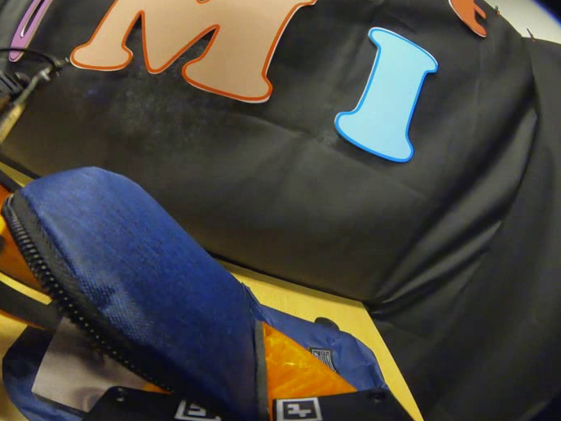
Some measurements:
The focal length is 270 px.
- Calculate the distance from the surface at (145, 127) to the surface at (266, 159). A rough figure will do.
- 21 cm
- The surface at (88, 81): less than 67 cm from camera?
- yes
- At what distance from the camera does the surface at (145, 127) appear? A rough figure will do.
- 36 cm
